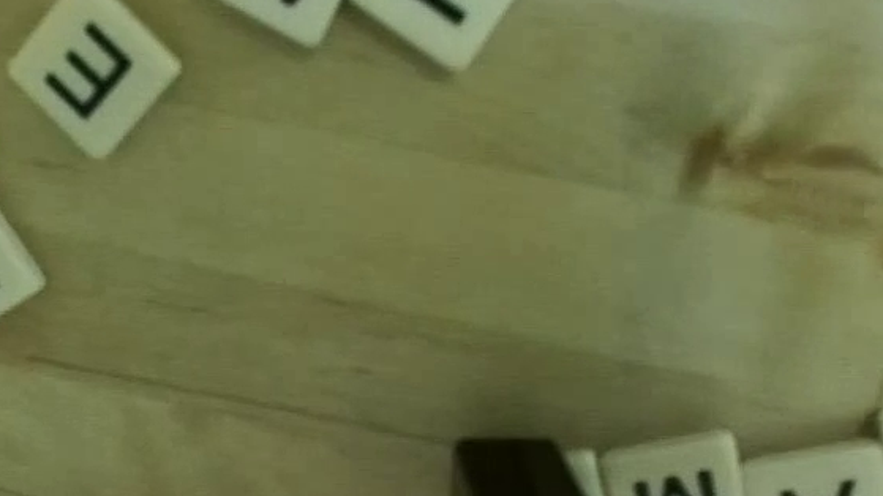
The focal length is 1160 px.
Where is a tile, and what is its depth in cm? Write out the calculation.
Pixel: (97, 68)
Opposite edges: (44, 20), (143, 116)
Apparent size = √((143 − 44)² + (116 − 20)²) = 138 px
Physical size ≈ 1.9 cm
Depth = focal length × physical size ÷ apparent size = 1160 × 1.9 ÷ 138 = 16.0 cm
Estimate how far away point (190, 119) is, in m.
0.165
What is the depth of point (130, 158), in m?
0.170
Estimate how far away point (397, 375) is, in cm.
17.4
